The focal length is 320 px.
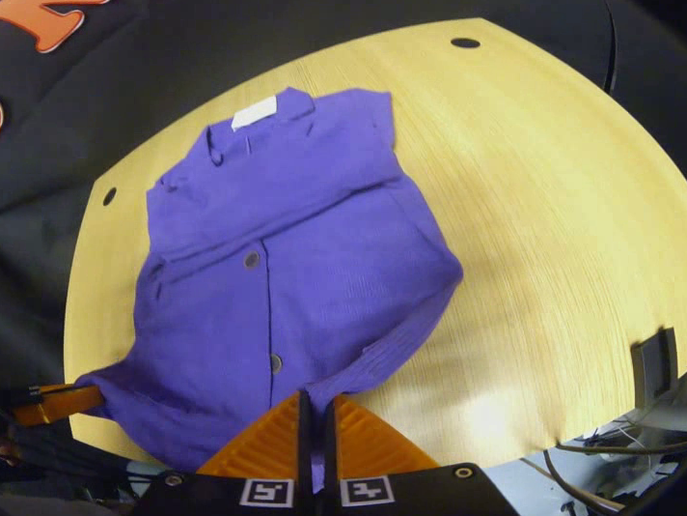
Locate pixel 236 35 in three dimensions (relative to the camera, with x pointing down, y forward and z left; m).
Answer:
(-0.458, 0.399, 0.172)

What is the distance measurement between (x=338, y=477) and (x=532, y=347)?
0.204 metres

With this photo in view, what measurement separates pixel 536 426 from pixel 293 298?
25.1 centimetres

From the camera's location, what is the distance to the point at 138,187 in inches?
20.00

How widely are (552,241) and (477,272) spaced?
84 mm

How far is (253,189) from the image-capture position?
336mm

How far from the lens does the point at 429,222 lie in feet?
0.895

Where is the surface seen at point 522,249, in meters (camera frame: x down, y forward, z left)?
(-0.009, 0.244, -0.158)

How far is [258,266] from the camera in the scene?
0.298 m

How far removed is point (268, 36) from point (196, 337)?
1.901 feet

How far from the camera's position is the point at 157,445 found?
21.4 cm

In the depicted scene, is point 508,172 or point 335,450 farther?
point 508,172

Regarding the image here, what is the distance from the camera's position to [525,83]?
0.329 meters

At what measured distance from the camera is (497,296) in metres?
0.235

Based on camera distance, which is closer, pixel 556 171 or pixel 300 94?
pixel 556 171

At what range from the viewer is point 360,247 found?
280 millimetres

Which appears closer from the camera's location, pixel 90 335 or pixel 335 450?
pixel 335 450
